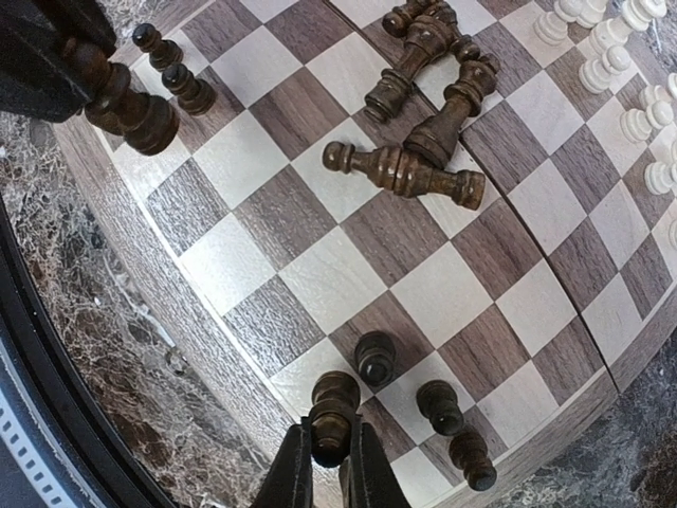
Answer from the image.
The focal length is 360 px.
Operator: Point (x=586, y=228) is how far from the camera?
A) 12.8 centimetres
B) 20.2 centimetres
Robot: A
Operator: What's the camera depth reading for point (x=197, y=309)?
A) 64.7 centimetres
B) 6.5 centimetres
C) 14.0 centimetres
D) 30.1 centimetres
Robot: C
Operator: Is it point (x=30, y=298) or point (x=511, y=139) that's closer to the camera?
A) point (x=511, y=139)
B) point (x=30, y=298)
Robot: A
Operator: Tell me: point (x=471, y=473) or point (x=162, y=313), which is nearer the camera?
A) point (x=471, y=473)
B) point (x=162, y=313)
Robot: A
